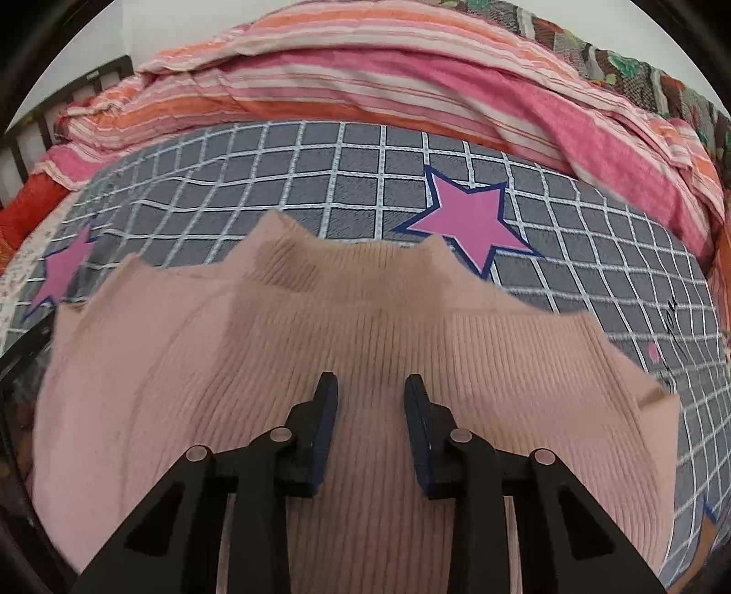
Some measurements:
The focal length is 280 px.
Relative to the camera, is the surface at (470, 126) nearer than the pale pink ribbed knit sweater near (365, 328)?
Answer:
nope
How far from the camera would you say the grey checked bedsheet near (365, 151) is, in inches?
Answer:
9.4 in
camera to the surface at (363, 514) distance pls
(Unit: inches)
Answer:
3.1 in
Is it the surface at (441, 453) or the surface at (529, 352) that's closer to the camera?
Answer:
the surface at (441, 453)
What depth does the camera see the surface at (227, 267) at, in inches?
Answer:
6.3 in
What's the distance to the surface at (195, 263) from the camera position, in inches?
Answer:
7.1 in
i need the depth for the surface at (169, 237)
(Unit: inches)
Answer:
7.8 in
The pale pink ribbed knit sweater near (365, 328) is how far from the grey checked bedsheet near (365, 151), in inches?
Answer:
7.6 in
